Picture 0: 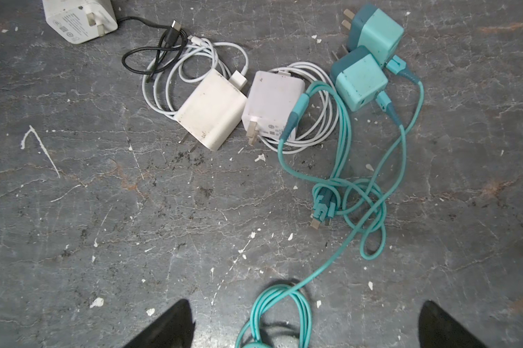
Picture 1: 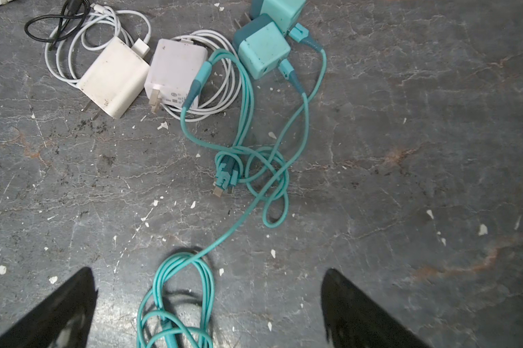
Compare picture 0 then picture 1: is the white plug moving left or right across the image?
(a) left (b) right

(a) left

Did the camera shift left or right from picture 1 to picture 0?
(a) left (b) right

(a) left

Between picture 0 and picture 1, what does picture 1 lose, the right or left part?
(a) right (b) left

(b) left

